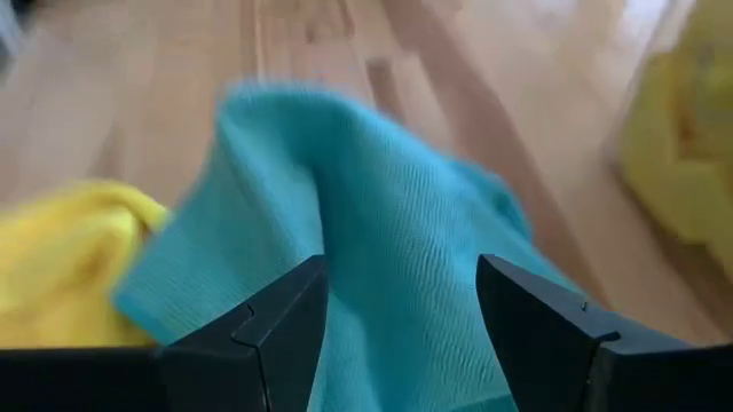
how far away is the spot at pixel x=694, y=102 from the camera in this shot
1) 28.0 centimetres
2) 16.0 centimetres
2)
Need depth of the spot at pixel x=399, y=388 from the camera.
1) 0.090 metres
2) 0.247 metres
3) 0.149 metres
3)
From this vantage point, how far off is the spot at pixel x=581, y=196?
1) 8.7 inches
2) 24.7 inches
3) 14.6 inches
1)
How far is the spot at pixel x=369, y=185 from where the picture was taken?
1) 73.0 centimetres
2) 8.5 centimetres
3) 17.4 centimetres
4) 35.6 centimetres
3)
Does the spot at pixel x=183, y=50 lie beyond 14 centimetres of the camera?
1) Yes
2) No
1)
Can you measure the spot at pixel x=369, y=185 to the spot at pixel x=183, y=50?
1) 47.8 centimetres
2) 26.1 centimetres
2)
